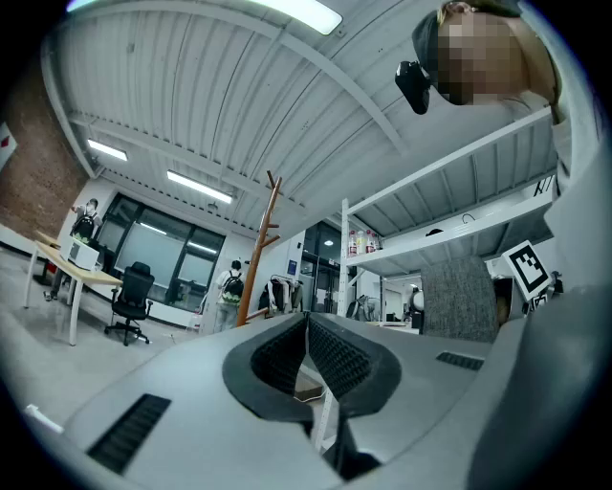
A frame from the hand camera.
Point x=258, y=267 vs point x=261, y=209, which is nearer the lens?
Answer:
Point x=261, y=209
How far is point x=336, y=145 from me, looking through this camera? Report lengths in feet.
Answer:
5.4ft
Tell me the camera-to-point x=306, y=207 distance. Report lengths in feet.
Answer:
9.3ft
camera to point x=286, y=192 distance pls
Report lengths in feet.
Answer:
8.2ft
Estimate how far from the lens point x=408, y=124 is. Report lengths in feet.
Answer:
3.7ft
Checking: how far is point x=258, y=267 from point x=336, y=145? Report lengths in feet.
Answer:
10.9ft
